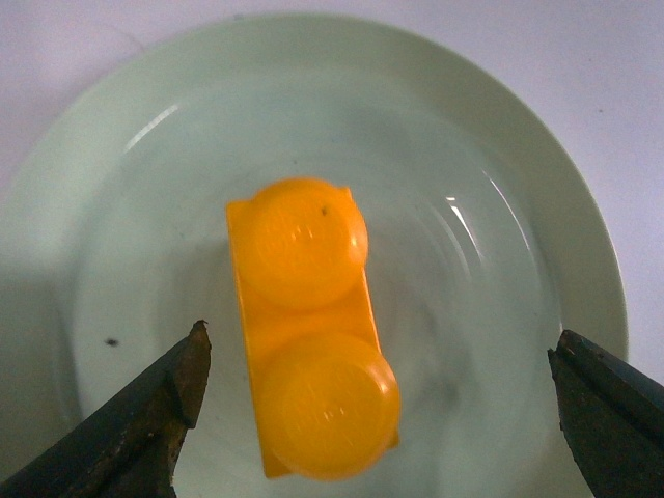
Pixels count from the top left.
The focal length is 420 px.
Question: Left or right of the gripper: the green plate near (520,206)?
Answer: right

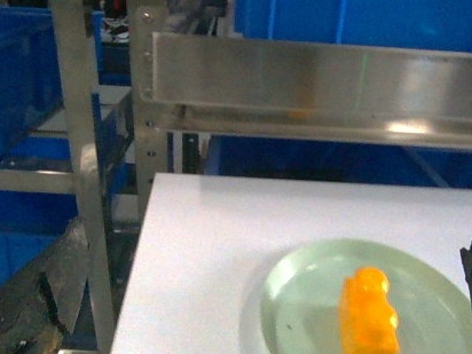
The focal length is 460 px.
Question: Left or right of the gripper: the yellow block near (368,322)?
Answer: right

